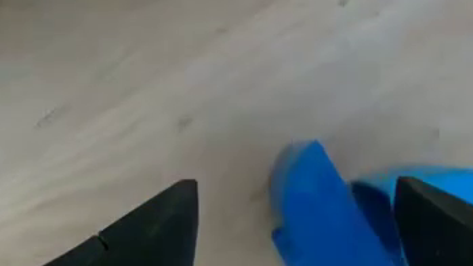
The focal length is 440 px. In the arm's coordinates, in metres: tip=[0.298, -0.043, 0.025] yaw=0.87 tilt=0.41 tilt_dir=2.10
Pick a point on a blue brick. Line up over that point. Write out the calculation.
Blue brick: at (338, 247)
Going straight down, the gripper lands at: (271, 179)
Error right in the picture: about 0.016 m
Error up in the picture: about -0.018 m
Picture right, in the arm's axes = (cos(yaw), sin(yaw)) = (cos(0.87), sin(0.87)) = (0.645, 0.764)
Picture up, in the arm's axes = (-sin(yaw), cos(yaw)) = (-0.764, 0.645)
Move = error right * picture right + error up * picture up = 0.016 * (0.645, 0.764) + (-0.018) * (-0.764, 0.645) = (0.024, 0.001) m
New position = tip + move = (0.298, -0.043) + (0.024, 0.001) = (0.322, -0.042) m
Distance to move = sqrt(0.024^2 + 0.001^2) = 0.024 m
Lined up already (within 0.02 m)? 0.024 >= 0.02, so no
